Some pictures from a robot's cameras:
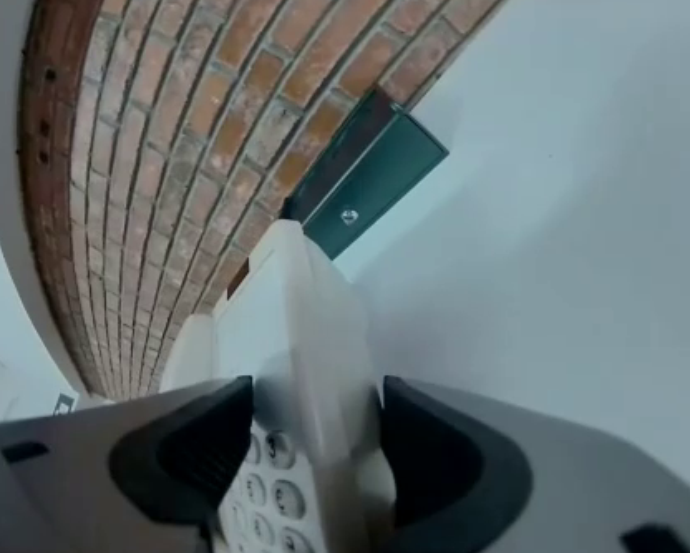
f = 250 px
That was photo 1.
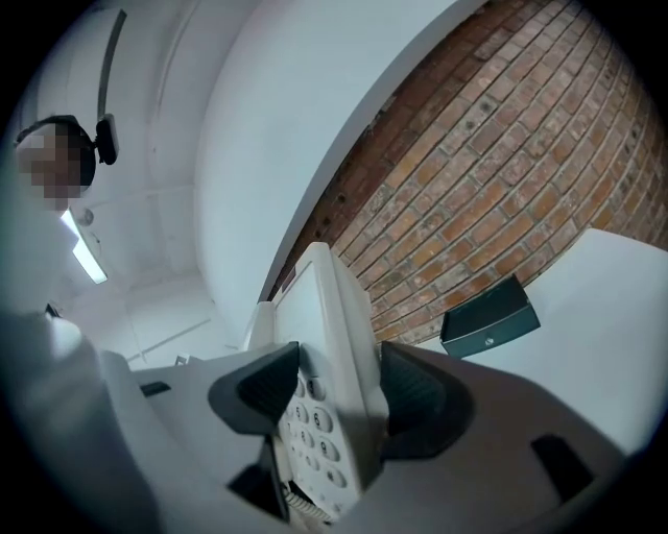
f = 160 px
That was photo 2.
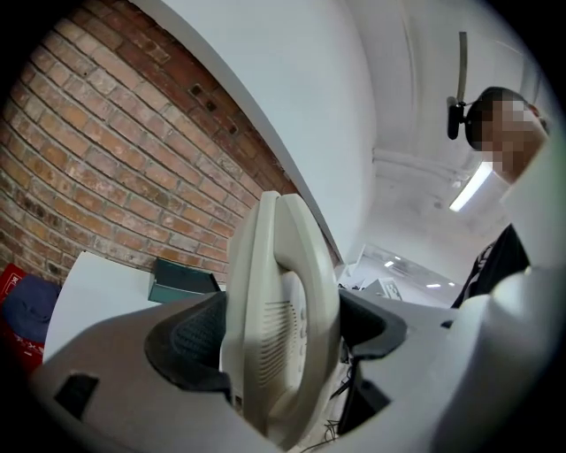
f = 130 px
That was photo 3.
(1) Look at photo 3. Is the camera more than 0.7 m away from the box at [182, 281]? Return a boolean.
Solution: false
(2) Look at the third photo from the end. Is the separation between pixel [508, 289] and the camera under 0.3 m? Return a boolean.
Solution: true
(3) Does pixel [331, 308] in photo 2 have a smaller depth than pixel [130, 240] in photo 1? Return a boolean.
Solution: true
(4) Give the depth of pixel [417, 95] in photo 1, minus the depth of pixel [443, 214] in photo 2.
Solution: -0.064 m
